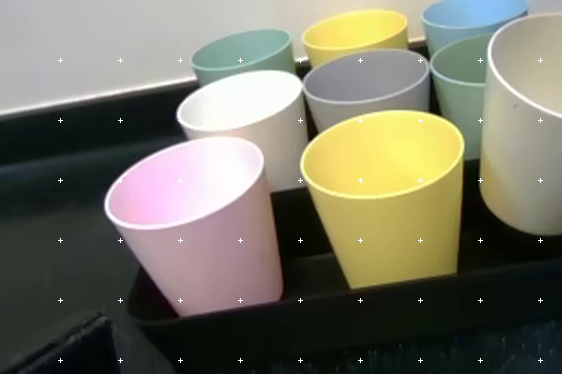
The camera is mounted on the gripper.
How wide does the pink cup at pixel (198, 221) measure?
0.070 meters
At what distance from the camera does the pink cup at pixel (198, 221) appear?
0.255 meters
